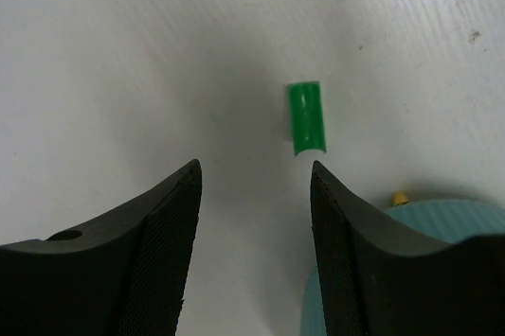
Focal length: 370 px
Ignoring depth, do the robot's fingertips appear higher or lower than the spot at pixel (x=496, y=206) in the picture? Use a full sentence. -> The robot's fingertips are higher in the picture.
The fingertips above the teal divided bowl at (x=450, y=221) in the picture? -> Yes.
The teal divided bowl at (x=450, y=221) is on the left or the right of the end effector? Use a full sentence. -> Relative to the gripper, the teal divided bowl at (x=450, y=221) is on the right.
